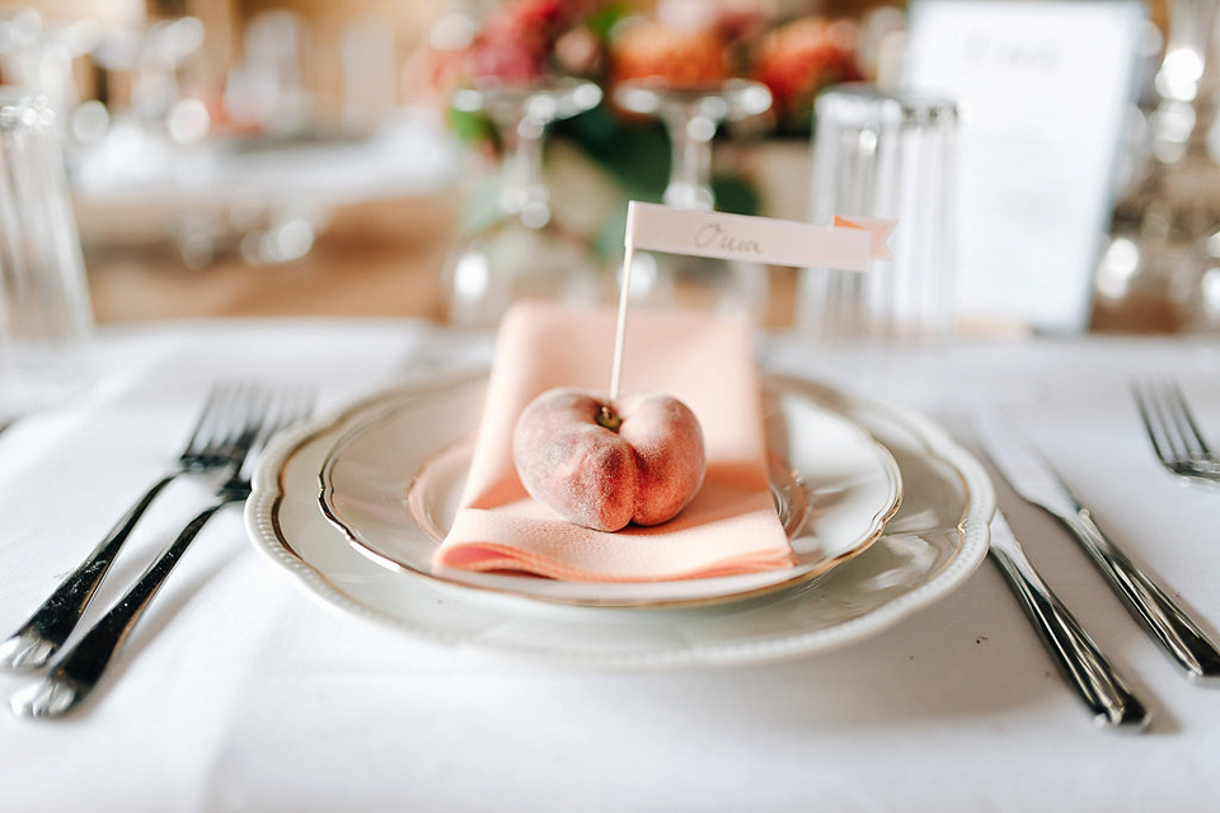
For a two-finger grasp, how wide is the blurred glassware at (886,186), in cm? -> 7.7 cm
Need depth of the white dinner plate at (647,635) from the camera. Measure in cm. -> 42.0 cm
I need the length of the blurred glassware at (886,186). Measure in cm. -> 13.5 cm
